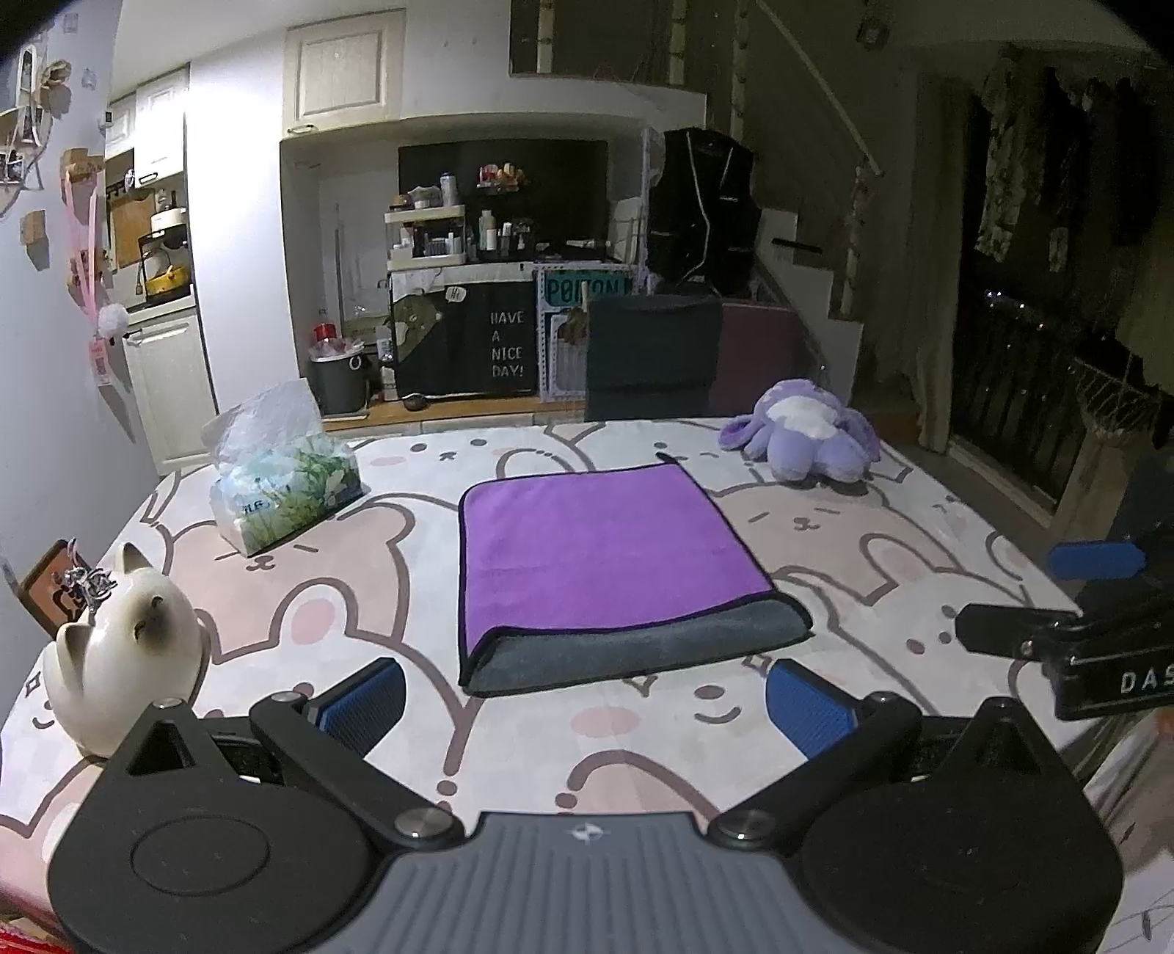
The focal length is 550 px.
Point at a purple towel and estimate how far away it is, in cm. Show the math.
Pixel: (609, 564)
Edges: (461, 590), (754, 561)
Span in the image = √((754 - 461)² + (590 - 561)²) = 294 px
Actual span ≈ 29.5 cm
Distance from the camera = focal length × actual span / span in the image = 550 × 29.5 / 294 = 55.2 cm
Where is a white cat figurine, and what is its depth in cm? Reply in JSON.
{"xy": [144, 647], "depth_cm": 31.7}
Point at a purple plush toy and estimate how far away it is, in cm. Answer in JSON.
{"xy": [800, 425], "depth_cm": 71.0}
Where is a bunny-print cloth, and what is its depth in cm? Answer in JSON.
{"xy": [882, 561], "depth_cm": 56.0}
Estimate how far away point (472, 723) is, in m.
0.382
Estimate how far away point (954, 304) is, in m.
2.385
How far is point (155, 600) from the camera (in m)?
0.345
